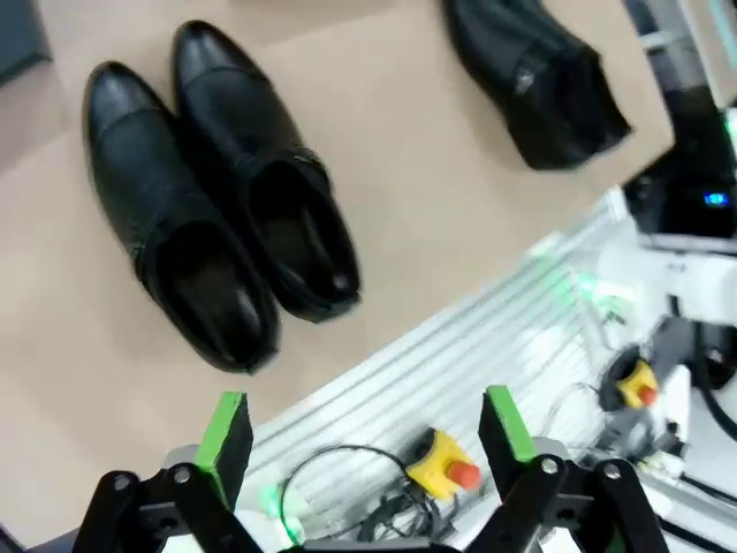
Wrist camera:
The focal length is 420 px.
Prompt: Let me know the depth of point (x=438, y=372). Answer in a sentence.
Response: The depth is 60.0 cm.

Prompt: Which one is more in the foreground, point (x=50, y=99) or point (x=237, y=402)? Tell me briefly.
Response: Point (x=237, y=402), I think.

Prompt: Of point (x=38, y=448) and point (x=627, y=318), which lies nearer to the camera? Answer in a sentence.
Response: I'd say point (x=38, y=448).

Prompt: Which is nearer to the camera, would you say: point (x=616, y=358) or point (x=545, y=139)? Answer in a sentence.
Response: Pretty sure it's point (x=545, y=139).

Prompt: How far from point (x=616, y=358) is point (x=438, y=372)? Tell me briefly.
Response: Around 43.8 cm, point to point.

